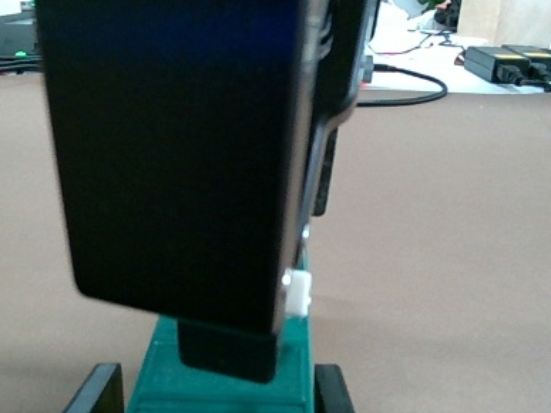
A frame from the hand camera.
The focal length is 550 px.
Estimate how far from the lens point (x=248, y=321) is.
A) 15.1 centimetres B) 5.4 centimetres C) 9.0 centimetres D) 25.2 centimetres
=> C) 9.0 centimetres
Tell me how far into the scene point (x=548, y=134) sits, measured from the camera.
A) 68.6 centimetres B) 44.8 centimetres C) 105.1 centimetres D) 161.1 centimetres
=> B) 44.8 centimetres
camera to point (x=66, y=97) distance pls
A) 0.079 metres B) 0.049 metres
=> A) 0.079 metres
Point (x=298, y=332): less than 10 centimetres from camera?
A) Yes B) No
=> B) No
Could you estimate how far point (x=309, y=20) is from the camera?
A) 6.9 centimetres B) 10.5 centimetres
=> A) 6.9 centimetres
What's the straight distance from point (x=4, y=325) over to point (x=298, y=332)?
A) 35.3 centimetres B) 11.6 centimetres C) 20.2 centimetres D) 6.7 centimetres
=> B) 11.6 centimetres
